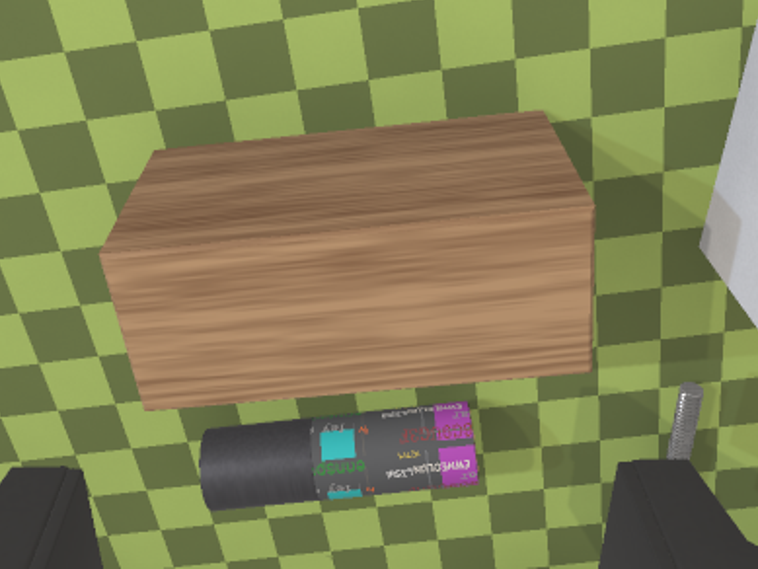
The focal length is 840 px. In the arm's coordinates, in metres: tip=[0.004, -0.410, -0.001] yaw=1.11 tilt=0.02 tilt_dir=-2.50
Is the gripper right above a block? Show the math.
Block: pixel (355, 262)
Spot straight below the gripper: (353, 279)
Error right in the picture ~ 0.000 m
Error up in the picture ~ 0.004 m
Picture right, in the arm's axes = (cos(yaw), sin(yaw)) = (cos(1.11), sin(1.11)) = (0.445, 0.896)
Picture up, in the arm's axes = (-sin(yaw), cos(yaw)) = (-0.896, 0.445)
Move = error right * picture right + error up * picture up = 0.000 * (0.445, 0.896) + 0.004 * (-0.896, 0.445) = (-0.004, 0.002) m
Target = tip + move = (0.004, -0.410) + (-0.004, 0.002) = (0.000, -0.408) m
Distance to move = sqrt((-0.004)**2 + 0.002**2) = 0.004 m
Lined up (within 0.02 m)? 0.004 < 0.02, so yes
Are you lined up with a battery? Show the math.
Battery: pixel (338, 456)
Spot straight below the gripper: (353, 279)
Error right in the picture ~ -0.004 m
Error up in the picture ~ -0.071 m
Picture right, in the arm's axes = (cos(yaw), sin(yaw)) = (cos(1.11), sin(1.11)) = (0.445, 0.896)
Picture up, in the arm's axes = (-sin(yaw), cos(yaw)) = (-0.896, 0.445)
Move = error right * picture right + error up * picture up = -0.004 * (0.445, 0.896) + (-0.071) * (-0.896, 0.445) = (0.062, -0.035) m
Target = tip + move = (0.004, -0.410) + (0.062, -0.035) = (0.066, -0.445) m
Distance to move = sqrt(0.062**2 + (-0.035)**2) = 0.071 m
Lined up (within 0.02 m)? 0.071 >= 0.02, so no
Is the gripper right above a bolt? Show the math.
Bolt: pixel (684, 421)
Spot straight below the gripper: (353, 279)
Error right in the picture ~ 0.086 m
Error up in the picture ~ -0.069 m
Picture right, in the arm's axes = (cos(yaw), sin(yaw)) = (cos(1.11), sin(1.11)) = (0.445, 0.896)
Picture up, in the arm's axes = (-sin(yaw), cos(yaw)) = (-0.896, 0.445)
Move = error right * picture right + error up * picture up = 0.086 * (0.445, 0.896) + (-0.069) * (-0.896, 0.445) = (0.100, 0.046) m
Target = tip + move = (0.004, -0.410) + (0.100, 0.046) = (0.104, -0.364) m
Distance to move = sqrt(0.100**2 + 0.046**2) = 0.110 m
Lined up (within 0.02 m)? 0.110 >= 0.02, so no
